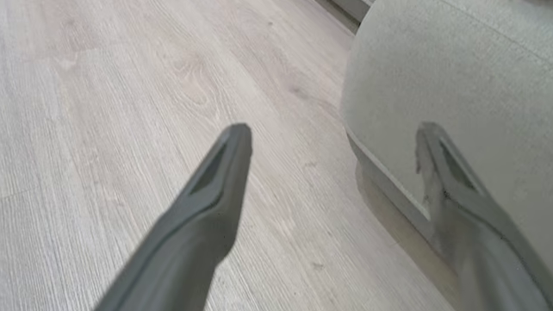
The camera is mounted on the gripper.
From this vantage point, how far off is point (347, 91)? Estimated at 53.9 cm.
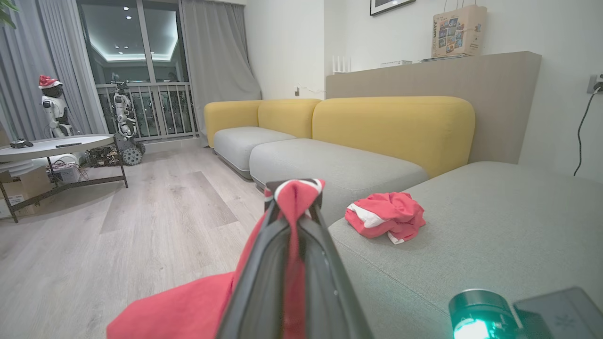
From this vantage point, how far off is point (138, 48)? Estimated at 313.3 cm.
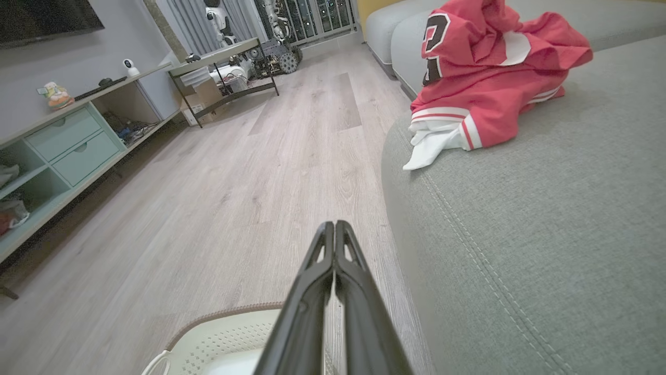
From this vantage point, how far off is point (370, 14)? Estimated at 244.6 cm.
